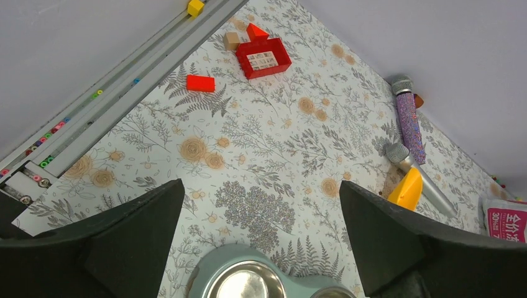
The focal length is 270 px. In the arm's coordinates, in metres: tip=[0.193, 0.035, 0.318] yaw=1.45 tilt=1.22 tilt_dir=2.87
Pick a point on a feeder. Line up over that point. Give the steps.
Feeder: at (209, 264)
Where the gripper would land: (188, 220)
Gap right in the picture ≈ 0.033 m
Gap up in the picture ≈ -0.063 m
Picture right, in the arm's axes = (cos(yaw), sin(yaw)) = (cos(1.45), sin(1.45)) = (0.121, 0.993)
Picture up, in the arm's axes = (-sin(yaw), cos(yaw)) = (-0.993, 0.121)
Move = gap right × picture right + gap up × picture up = 0.033 × (0.121, 0.993) + (-0.063) × (-0.993, 0.121) = (0.067, 0.025) m
Target = tip + move = (0.193, 0.035) + (0.067, 0.025) = (0.260, 0.060) m
Distance to move = √(0.067² + 0.025²) = 0.072 m
Lined up already (within 0.02 m)? 0.072 ≥ 0.02, so no
